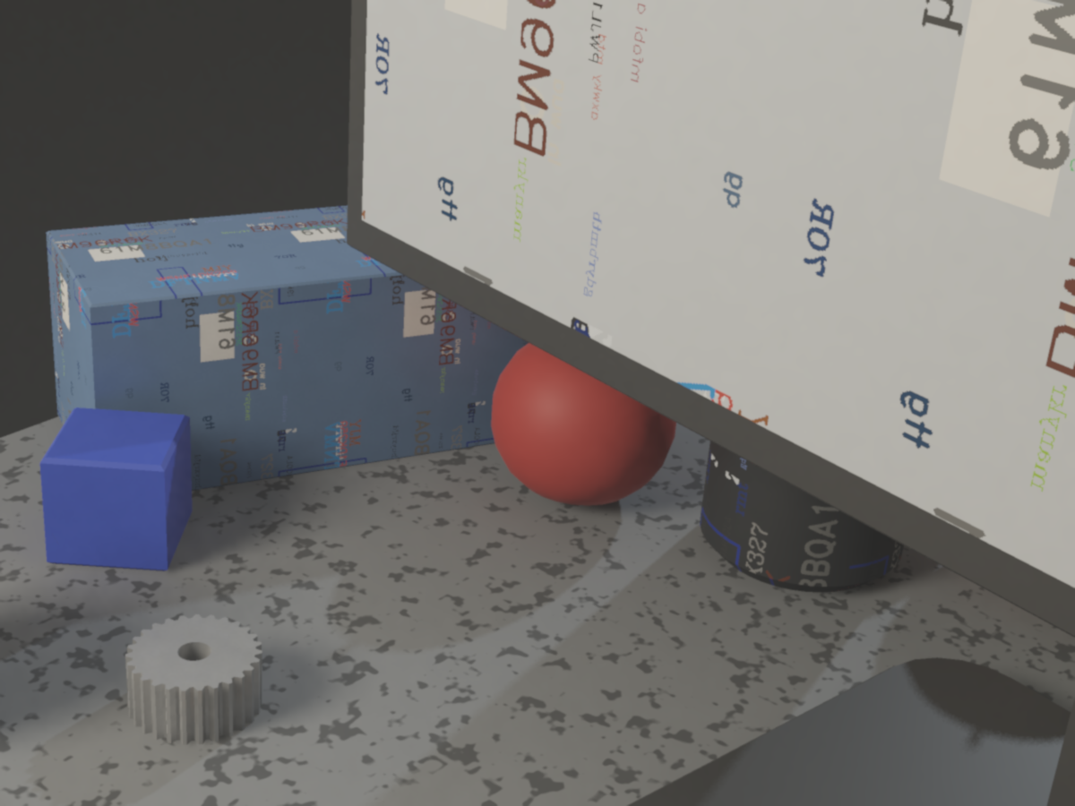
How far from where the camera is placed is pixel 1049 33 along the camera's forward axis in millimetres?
317

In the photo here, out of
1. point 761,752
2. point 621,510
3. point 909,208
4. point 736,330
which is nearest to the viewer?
point 909,208

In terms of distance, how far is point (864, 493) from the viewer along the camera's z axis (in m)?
0.382

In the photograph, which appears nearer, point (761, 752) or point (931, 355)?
point (931, 355)

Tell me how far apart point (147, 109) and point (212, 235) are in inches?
130.41

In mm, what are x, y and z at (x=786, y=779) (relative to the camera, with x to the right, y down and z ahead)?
(65, 98, 422)

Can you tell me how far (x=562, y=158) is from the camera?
436mm

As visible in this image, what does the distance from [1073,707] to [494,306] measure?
0.199 meters

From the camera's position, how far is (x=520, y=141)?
44.8cm

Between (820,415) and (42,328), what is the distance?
7.783 feet

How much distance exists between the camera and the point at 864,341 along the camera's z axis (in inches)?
14.59

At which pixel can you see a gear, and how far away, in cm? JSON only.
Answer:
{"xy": [194, 679], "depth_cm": 43.1}

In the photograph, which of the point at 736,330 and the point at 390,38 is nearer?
the point at 736,330

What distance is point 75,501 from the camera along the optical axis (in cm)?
49.8

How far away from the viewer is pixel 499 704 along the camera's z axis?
460mm

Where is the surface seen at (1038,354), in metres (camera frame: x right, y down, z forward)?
(0.104, -0.010, 0.336)

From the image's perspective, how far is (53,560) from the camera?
1.663 ft
